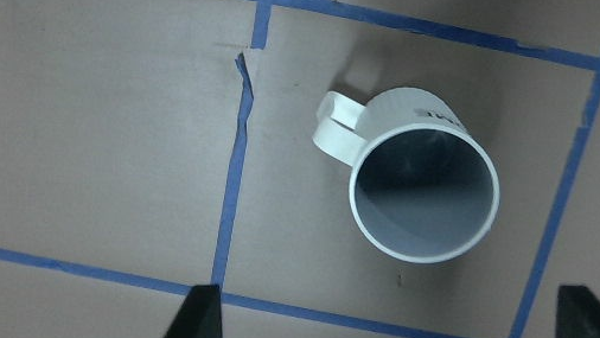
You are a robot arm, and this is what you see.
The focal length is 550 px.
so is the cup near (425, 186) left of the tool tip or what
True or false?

false

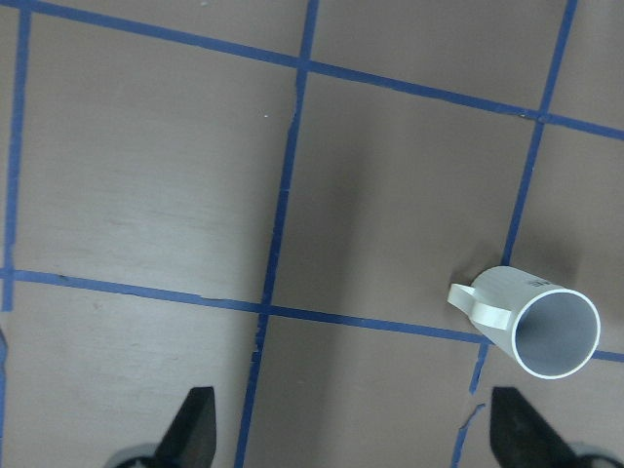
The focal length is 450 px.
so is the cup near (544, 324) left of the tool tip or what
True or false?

false

